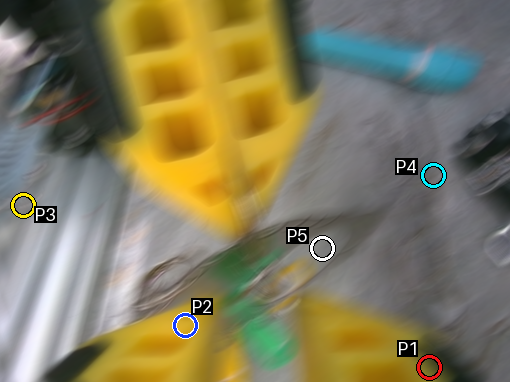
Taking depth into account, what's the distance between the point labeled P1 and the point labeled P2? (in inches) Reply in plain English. That's roughly 2.0 inches.
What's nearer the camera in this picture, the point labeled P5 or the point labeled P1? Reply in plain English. Looks like the point labeled P1.
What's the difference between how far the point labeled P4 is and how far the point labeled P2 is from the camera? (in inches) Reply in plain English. Roughly 10.4 inches farther from the camera.
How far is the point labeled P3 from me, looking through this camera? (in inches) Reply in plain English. Roughly 11.2 inches.
